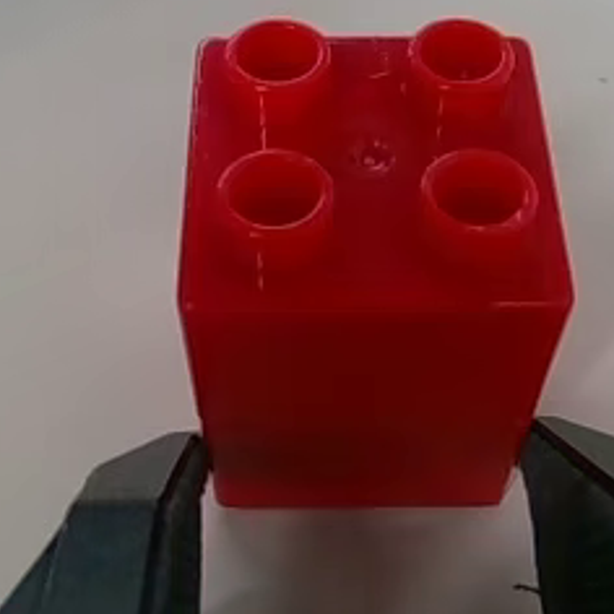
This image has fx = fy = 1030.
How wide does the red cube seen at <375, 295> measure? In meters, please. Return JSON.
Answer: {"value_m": 0.03}
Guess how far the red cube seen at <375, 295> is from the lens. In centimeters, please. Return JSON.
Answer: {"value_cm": 8}
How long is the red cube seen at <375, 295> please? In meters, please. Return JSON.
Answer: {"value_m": 0.05}
